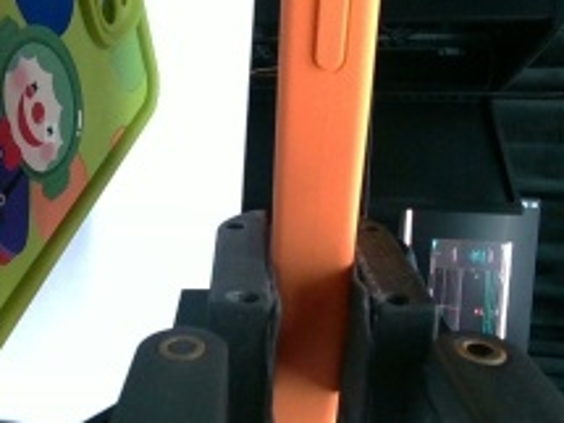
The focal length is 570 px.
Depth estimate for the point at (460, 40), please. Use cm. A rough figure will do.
The point at (460, 40) sits about 143 cm away.
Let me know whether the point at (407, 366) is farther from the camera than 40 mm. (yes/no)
Yes
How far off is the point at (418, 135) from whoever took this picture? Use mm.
Looks like 1352 mm.
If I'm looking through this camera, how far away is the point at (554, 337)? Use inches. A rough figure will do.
61 in from the camera.
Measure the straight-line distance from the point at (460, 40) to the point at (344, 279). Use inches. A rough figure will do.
That's roughly 58 in.
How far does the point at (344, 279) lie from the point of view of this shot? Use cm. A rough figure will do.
It's about 8 cm away.
